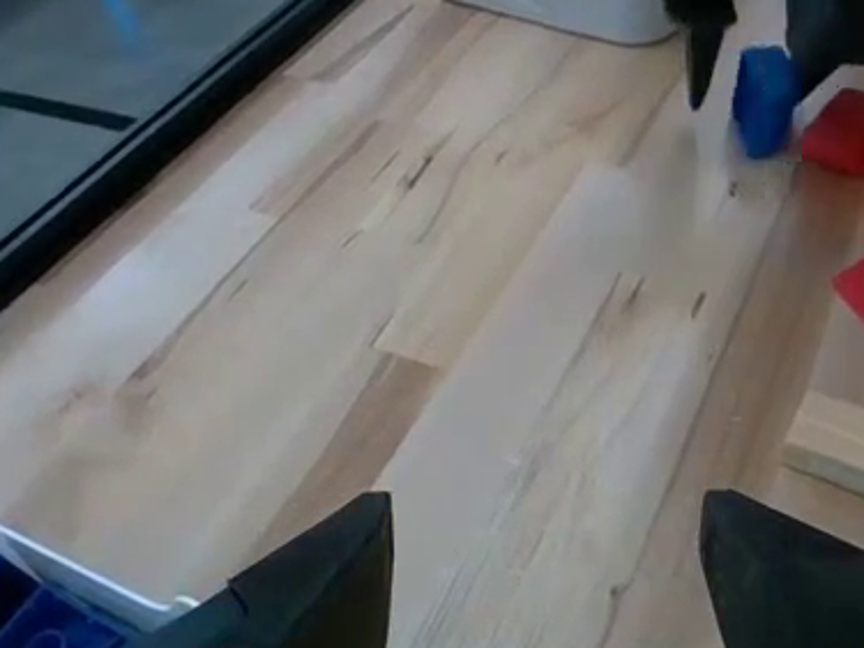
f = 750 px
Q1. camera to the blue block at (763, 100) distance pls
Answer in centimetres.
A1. Somewhere near 35.0 centimetres.

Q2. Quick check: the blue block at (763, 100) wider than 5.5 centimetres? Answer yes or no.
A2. no

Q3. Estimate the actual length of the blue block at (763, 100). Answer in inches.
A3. It's 2.0 inches long.

